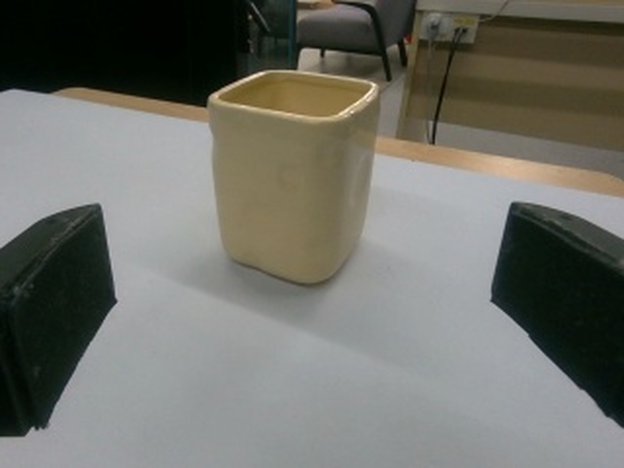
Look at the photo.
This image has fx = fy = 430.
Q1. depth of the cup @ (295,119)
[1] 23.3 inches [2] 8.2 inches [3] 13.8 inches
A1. [2]

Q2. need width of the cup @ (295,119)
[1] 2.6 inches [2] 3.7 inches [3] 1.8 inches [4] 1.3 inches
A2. [2]

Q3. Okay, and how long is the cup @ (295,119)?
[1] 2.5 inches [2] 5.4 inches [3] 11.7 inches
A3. [2]

